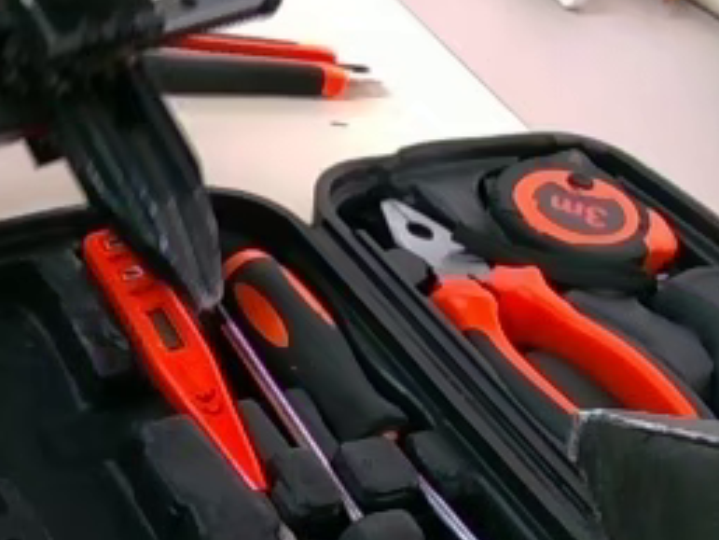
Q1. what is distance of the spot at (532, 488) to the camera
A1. ~29.4 cm.

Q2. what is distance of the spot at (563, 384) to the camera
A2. ~34.1 cm.

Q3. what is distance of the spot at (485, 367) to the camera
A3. ~32.6 cm.

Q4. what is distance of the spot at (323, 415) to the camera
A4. ~31.1 cm.

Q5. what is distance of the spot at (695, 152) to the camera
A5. ~53.6 cm.

